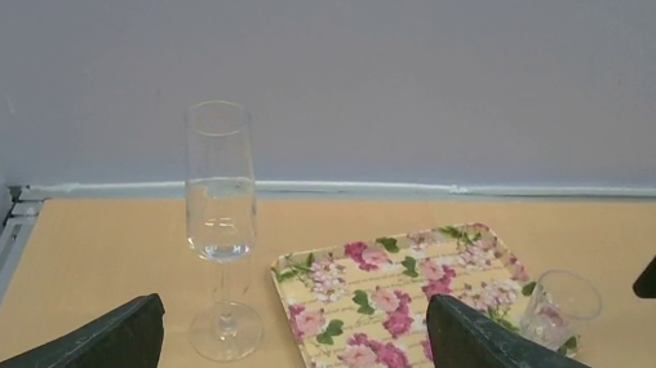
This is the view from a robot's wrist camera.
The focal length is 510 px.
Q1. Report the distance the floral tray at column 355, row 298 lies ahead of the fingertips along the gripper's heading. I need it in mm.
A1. 228

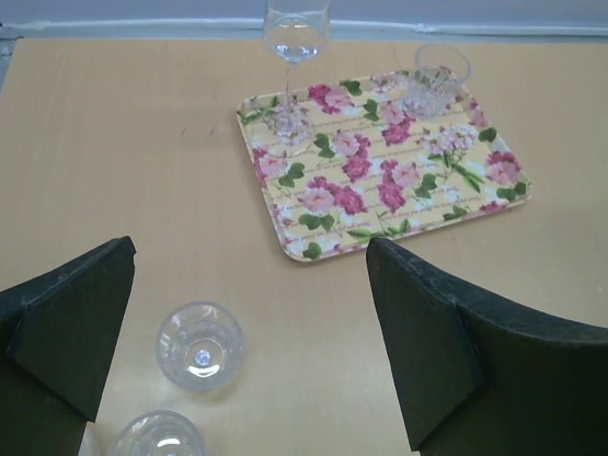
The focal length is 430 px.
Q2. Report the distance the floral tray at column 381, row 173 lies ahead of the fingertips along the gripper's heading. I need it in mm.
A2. 242

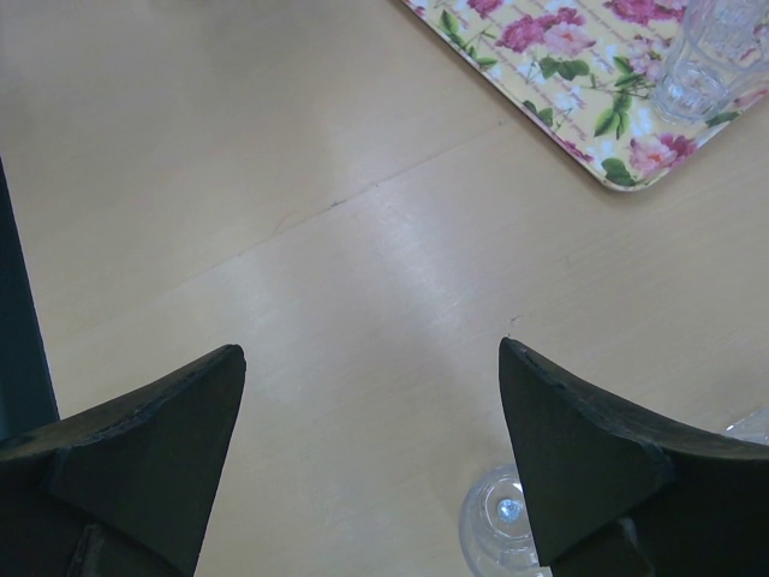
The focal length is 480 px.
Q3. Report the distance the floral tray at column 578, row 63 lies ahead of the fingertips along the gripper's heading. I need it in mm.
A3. 283

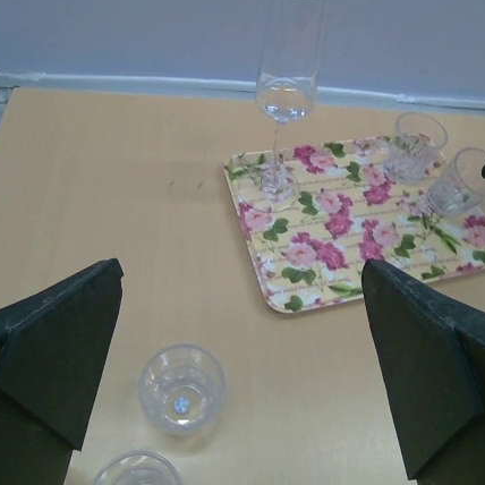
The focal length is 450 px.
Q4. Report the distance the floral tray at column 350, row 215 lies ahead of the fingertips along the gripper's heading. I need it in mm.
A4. 252

